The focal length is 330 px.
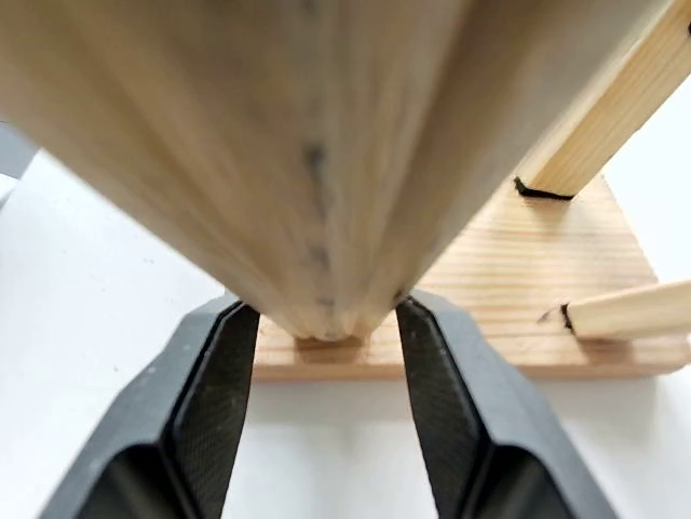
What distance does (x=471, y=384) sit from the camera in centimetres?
5.8

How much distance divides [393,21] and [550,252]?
17.5 centimetres

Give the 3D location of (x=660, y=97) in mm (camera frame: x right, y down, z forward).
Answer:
(141, -79, 141)

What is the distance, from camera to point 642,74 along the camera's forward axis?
13.6 centimetres

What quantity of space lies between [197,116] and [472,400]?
58 millimetres

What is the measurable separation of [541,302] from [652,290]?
38mm

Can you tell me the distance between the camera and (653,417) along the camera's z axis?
14.7cm

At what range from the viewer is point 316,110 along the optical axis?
36 mm

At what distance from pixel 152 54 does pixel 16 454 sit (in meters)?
0.167

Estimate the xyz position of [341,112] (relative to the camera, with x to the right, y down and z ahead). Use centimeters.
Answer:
(0.0, -1.8, 3.6)

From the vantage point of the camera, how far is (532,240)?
0.174 meters

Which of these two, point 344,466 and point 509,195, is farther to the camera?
point 509,195

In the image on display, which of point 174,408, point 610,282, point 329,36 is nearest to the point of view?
point 329,36

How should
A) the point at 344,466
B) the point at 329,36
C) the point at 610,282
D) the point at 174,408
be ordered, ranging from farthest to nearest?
the point at 610,282 → the point at 344,466 → the point at 174,408 → the point at 329,36

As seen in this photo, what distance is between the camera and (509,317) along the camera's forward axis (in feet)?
0.466

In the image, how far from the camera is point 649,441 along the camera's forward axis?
142mm

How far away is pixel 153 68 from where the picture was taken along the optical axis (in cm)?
3.2

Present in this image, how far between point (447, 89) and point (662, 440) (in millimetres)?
193

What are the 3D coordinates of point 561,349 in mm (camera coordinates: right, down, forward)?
(96, 31, 142)

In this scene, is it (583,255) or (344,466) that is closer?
(344,466)

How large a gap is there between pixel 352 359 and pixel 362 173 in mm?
98

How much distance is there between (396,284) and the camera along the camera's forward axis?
6.8 cm
